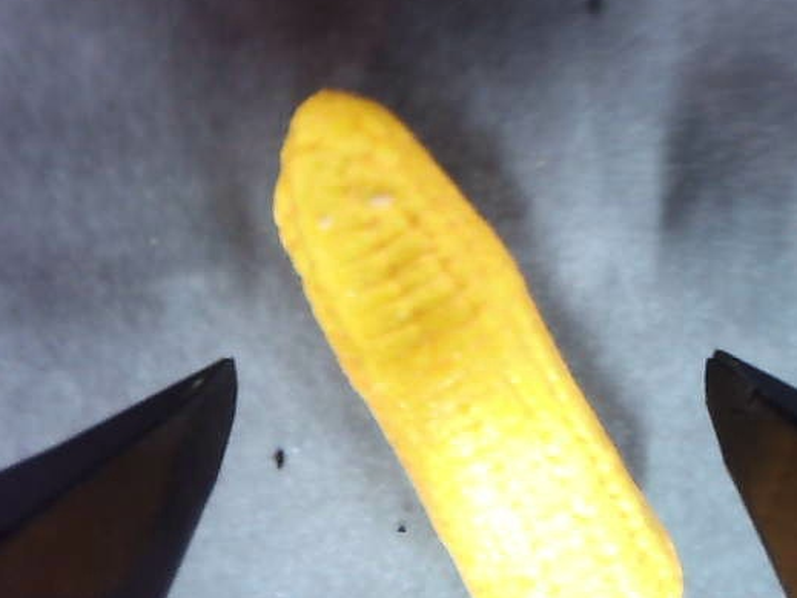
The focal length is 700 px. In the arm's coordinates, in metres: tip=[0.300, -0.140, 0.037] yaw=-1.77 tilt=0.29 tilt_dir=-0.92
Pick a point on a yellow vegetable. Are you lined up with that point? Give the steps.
Yellow vegetable: at (464, 388)
Spot straight below the gripper: (473, 377)
Gap right in the picture ≈ -0.003 m
Gap up in the picture ≈ 0.000 m
Picture right, in the arm's axes = (cos(yaw), sin(yaw)) = (cos(-1.77), sin(-1.77)) = (-0.198, -0.980)
Picture up, in the arm's axes = (-sin(yaw), cos(yaw)) = (0.980, -0.198)
Move = gap right × picture right + gap up × picture up = -0.003 × (-0.198, -0.980) + 0.000 × (0.980, -0.198) = (0.001, 0.003) m
Goal = tip + move = (0.300, -0.140) + (0.001, 0.003) = (0.301, -0.137) m
Length of the move = √(0.001² + 0.003²) = 0.003 m
Lined up (within 0.02 m)? 0.003 < 0.02, so yes
